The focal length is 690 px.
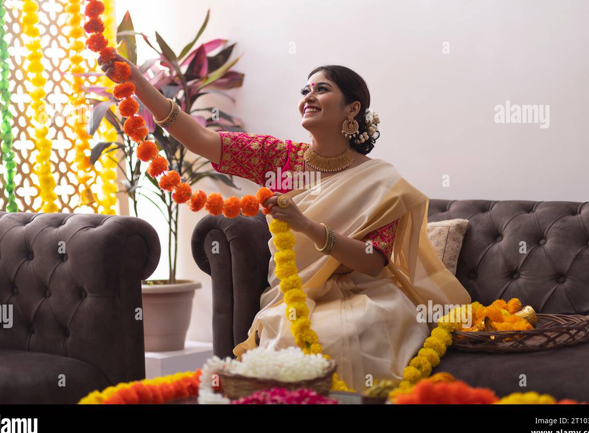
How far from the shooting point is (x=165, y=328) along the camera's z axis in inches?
165

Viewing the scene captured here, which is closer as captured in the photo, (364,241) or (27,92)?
(364,241)

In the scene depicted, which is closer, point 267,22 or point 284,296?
point 284,296

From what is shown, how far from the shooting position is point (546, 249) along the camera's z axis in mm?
2715

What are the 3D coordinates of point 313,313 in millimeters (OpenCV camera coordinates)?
(64, 331, 2375)

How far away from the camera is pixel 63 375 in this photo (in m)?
2.26

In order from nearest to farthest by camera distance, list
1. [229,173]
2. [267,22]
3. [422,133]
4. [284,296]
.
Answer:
[284,296]
[229,173]
[422,133]
[267,22]

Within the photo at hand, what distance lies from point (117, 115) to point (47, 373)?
2.50 m

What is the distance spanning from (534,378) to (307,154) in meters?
1.19

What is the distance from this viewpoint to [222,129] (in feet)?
14.0

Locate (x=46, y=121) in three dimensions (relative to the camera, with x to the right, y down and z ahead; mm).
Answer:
(-1461, -562, 4078)

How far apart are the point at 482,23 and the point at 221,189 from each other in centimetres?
192

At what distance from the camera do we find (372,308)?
2.33 meters

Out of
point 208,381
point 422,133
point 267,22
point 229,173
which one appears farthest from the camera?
point 267,22

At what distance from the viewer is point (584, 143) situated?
3.03 m

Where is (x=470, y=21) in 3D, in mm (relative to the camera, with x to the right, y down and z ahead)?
(850, -942, 3345)

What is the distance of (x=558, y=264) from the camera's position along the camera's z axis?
2672 millimetres

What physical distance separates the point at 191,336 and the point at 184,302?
53cm

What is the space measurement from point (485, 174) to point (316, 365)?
6.70ft

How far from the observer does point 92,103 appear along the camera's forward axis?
429 centimetres

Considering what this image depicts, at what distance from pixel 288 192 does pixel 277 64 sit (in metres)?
1.66

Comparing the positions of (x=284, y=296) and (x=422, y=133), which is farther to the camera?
(x=422, y=133)

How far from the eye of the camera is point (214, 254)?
2746 millimetres
